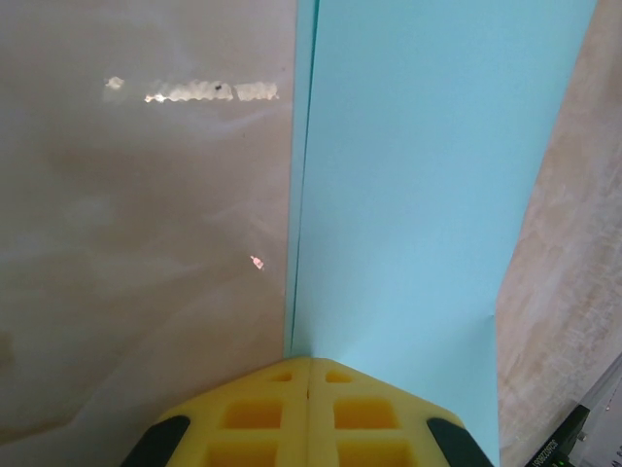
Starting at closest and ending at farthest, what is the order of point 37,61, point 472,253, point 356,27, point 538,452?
point 37,61 → point 356,27 → point 472,253 → point 538,452

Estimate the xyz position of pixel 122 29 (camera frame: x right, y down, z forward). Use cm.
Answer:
(-2.1, -2.4, 4.4)

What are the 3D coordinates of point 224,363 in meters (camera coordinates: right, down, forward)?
(-0.015, 0.024, 0.074)

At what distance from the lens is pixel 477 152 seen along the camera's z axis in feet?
0.323

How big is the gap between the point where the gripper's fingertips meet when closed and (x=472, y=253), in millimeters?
64

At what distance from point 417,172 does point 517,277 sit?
9.3 centimetres

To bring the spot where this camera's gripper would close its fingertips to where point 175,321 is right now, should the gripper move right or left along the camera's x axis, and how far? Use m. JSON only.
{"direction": "left", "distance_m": 0.022}

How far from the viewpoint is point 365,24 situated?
0.065 metres

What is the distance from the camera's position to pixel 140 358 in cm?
6.2

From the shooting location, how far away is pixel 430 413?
6.5 centimetres

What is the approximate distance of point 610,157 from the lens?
168 millimetres

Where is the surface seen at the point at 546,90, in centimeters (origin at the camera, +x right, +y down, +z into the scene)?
(7.1, -4.2, 11.0)

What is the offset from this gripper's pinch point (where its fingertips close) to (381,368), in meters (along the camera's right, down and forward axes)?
(0.021, 0.003, 0.016)

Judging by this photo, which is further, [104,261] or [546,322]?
[546,322]

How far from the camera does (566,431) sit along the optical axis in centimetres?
36.0

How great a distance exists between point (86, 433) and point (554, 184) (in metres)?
0.157

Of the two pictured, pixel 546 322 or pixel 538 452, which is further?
pixel 538 452

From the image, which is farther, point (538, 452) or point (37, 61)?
point (538, 452)

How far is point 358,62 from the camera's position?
2.62 inches

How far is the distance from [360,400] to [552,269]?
0.488 ft

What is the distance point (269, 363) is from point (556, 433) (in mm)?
399

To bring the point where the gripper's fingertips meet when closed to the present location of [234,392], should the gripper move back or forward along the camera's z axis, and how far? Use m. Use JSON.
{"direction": "back", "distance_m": 0.021}

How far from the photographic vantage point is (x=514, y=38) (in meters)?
0.092

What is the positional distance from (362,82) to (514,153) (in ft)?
0.218

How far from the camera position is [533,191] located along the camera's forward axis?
0.128 meters

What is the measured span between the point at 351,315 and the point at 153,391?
46 mm

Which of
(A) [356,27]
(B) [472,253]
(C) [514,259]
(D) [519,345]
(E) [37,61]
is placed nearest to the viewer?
(E) [37,61]
